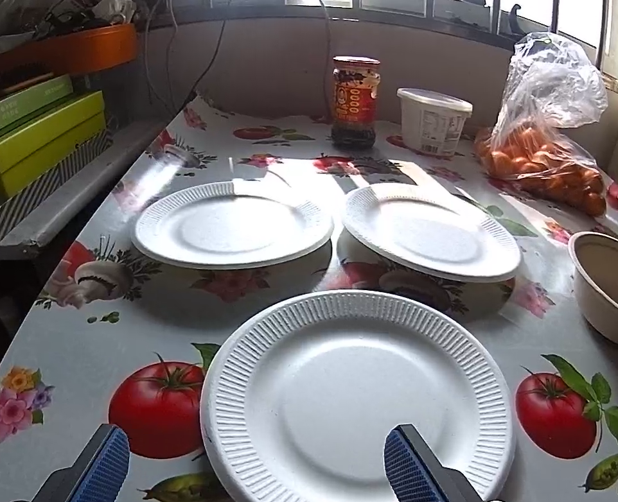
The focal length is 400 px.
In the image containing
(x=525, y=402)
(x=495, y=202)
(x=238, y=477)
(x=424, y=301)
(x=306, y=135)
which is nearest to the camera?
(x=238, y=477)

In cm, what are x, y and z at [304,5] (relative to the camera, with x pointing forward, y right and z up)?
(65.3, 1.0, 47.6)

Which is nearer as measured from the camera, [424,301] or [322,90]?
[424,301]

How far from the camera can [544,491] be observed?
160mm

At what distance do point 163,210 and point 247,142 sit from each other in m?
0.26

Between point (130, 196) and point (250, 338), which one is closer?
point (250, 338)

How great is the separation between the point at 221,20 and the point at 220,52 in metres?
0.07

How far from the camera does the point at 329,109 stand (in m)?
0.74

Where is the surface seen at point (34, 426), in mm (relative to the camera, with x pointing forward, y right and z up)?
(173, -161, -98)

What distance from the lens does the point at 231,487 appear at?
5.89 inches

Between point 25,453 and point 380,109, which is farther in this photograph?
point 380,109

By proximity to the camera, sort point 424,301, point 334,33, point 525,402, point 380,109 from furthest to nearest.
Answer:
1. point 380,109
2. point 334,33
3. point 424,301
4. point 525,402

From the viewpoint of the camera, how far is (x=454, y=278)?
0.28 metres

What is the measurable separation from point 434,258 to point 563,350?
0.435 feet

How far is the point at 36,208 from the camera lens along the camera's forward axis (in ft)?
1.37

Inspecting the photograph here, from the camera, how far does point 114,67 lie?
0.60 metres

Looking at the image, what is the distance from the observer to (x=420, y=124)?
0.56 m

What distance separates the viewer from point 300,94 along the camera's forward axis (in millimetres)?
733

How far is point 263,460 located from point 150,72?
0.76 metres

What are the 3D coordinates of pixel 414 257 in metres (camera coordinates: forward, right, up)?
(0.308, 0.084, -0.003)

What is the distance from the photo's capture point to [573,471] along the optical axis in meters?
0.17

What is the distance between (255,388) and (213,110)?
0.58 meters

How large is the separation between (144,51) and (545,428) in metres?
0.84
